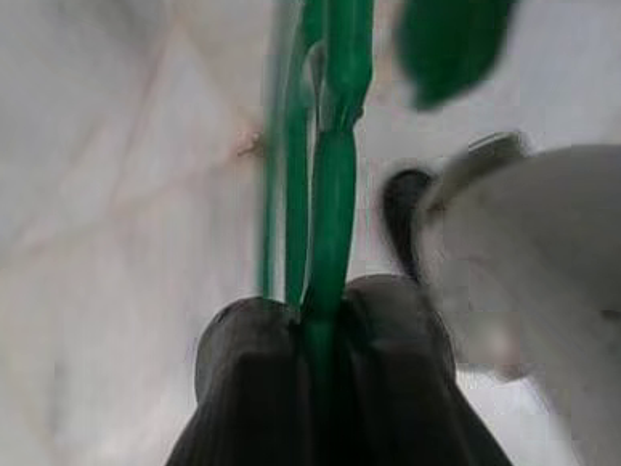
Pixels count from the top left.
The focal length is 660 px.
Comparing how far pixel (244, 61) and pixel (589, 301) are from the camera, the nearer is pixel (589, 301).
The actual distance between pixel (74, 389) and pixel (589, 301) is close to 0.619 m.
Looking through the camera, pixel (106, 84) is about 0.615 m away.
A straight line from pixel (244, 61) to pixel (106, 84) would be 0.133 m long.
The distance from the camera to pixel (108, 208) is 0.634 m.
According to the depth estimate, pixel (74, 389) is 0.668 m from the camera.
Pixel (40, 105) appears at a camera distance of 0.622 m.
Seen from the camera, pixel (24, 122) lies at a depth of 0.626 m.
